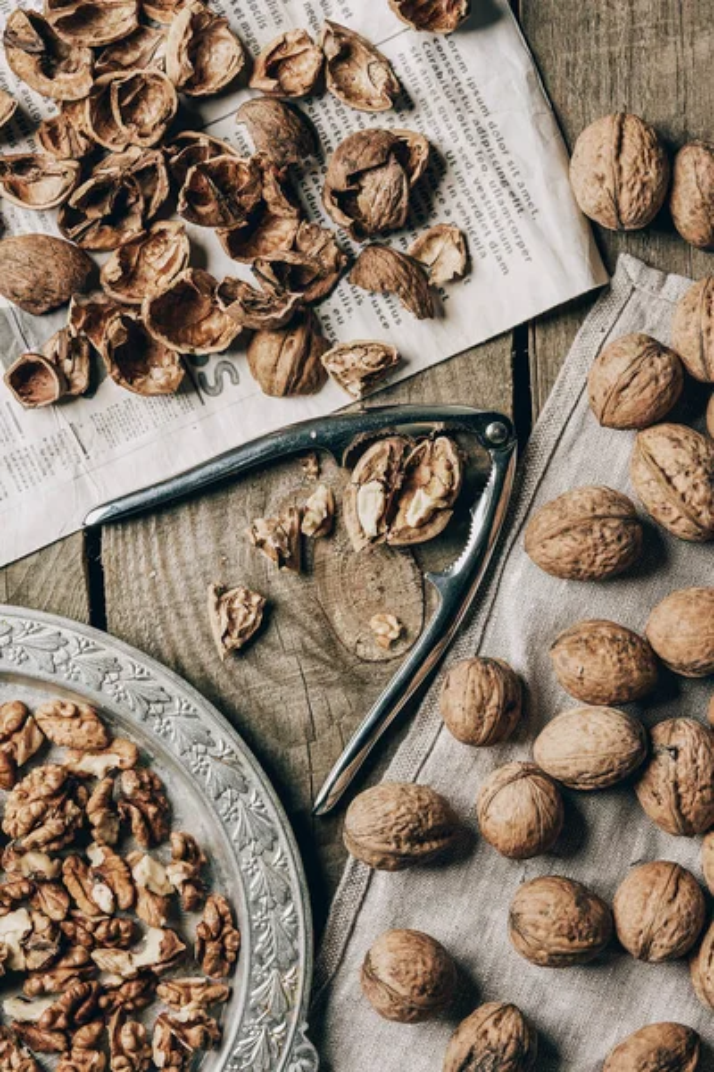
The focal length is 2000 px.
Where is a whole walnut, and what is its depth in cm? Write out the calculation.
Location: (584, 535)
Opposite edges: (525, 544), (641, 527)
Size in pixels = sqrt((641 - 525)**2 + (544 - 527)**2) = 117 px
Actual size ~ 4.1 cm
Depth = focal length * actual size / size in pixels = 2000 * 4.1 / 117 = 70.1 cm
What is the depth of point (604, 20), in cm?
72.7
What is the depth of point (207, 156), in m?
0.727
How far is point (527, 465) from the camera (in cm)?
72.4
